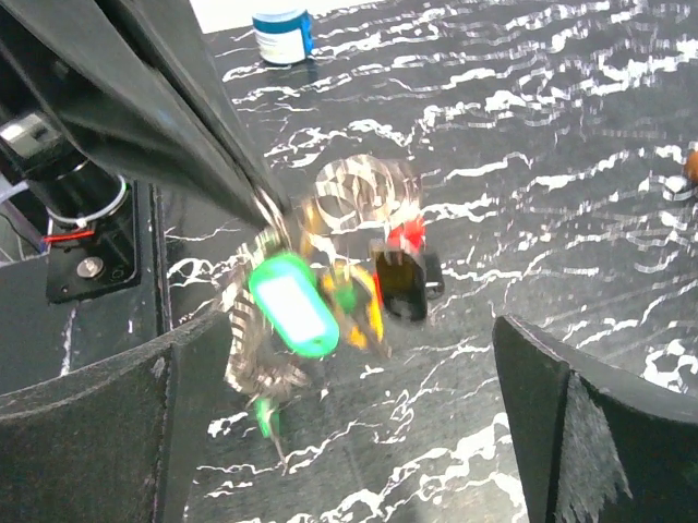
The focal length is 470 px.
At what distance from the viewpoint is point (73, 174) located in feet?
1.246

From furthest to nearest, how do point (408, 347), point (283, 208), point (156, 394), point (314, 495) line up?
point (408, 347) → point (314, 495) → point (283, 208) → point (156, 394)

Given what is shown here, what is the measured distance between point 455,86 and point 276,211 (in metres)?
0.410

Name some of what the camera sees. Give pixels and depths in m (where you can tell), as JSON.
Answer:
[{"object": "green key", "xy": [292, 305], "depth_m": 0.180}, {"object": "yellow key", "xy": [369, 312]}]

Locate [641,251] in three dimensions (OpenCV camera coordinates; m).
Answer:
(0.238, -0.009, 0.365)

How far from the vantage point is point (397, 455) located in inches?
11.50

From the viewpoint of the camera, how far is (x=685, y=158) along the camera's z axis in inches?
16.57

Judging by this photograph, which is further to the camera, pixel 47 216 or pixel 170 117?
pixel 47 216

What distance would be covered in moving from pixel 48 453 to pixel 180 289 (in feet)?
1.067

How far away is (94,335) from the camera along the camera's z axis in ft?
1.204

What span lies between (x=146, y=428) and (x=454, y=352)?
0.260 m

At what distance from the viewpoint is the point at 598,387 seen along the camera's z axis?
8.0 cm

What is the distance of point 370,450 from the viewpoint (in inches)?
11.63

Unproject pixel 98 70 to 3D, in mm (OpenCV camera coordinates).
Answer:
(-68, -52, 134)

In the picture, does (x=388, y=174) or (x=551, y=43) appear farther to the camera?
(x=551, y=43)

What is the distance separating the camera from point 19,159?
0.334 m

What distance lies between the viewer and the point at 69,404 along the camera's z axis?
0.259ft

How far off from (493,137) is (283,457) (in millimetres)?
346
